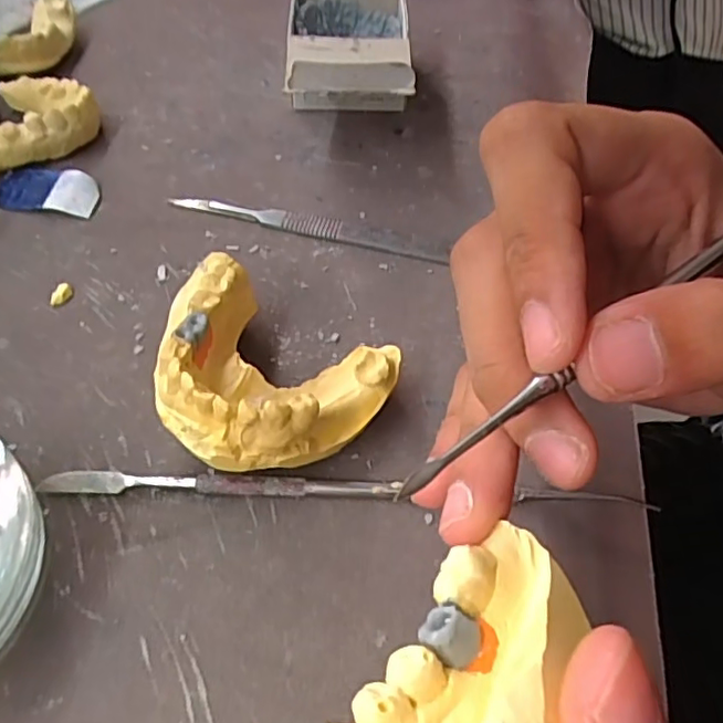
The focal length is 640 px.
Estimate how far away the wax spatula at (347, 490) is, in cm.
18.4
